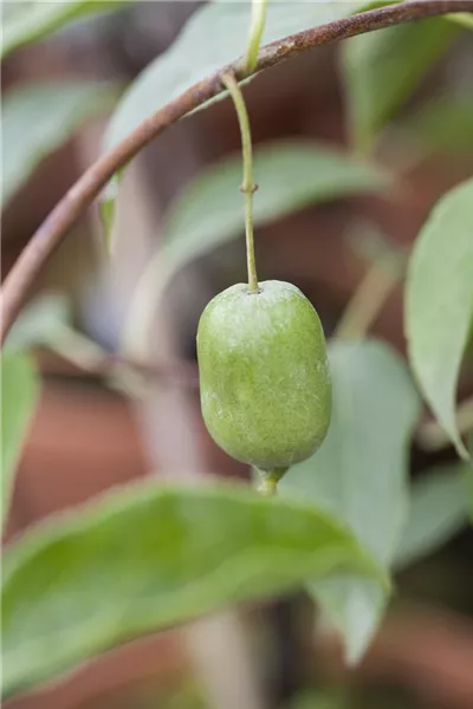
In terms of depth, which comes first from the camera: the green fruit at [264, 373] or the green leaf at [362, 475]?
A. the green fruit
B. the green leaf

A.

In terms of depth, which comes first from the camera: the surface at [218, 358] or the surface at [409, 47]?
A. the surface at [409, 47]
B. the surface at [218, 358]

B.

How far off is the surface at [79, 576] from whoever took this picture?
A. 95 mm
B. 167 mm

B.

